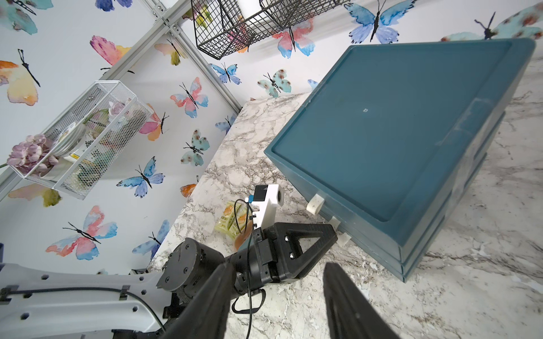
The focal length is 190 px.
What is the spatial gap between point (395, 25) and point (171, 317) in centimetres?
64.2

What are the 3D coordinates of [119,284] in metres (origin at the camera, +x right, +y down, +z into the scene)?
(-0.189, 0.134, 0.234)

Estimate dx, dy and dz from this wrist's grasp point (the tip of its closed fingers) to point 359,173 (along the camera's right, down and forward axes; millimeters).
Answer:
(81, -47, 86)

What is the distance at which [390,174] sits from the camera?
0.165m

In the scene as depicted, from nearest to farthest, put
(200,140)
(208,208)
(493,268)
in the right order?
(493,268) < (208,208) < (200,140)

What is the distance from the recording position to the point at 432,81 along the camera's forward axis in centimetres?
18.8

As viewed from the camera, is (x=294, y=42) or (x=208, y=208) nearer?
(x=294, y=42)

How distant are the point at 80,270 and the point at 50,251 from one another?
9.5cm

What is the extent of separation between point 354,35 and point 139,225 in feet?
2.832

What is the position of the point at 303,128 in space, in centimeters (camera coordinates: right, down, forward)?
(4.0, -5.0, 25.2)

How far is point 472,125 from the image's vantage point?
151 mm

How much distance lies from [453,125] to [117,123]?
2.012 feet

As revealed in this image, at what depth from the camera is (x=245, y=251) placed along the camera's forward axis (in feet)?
0.867

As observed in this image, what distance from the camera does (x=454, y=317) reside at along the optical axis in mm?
250

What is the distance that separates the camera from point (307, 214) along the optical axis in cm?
43.4

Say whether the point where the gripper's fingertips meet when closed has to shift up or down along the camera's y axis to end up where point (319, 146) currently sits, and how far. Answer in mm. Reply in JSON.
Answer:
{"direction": "up", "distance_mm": 74}

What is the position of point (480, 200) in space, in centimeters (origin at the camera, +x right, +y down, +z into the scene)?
(32.4, 4.7, 29.5)

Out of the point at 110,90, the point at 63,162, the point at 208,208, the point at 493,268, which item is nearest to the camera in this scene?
the point at 493,268

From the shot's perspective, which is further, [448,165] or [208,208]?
[208,208]

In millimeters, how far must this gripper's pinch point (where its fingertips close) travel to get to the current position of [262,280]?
157

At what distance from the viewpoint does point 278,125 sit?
0.658 m

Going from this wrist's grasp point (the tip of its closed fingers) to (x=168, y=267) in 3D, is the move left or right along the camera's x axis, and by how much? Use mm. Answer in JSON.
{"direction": "left", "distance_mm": 135}

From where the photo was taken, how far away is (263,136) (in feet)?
2.203

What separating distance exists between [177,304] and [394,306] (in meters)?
0.309

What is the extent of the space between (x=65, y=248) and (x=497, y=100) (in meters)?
0.897

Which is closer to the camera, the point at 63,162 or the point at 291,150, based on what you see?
the point at 291,150

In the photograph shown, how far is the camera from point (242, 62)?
0.697 m
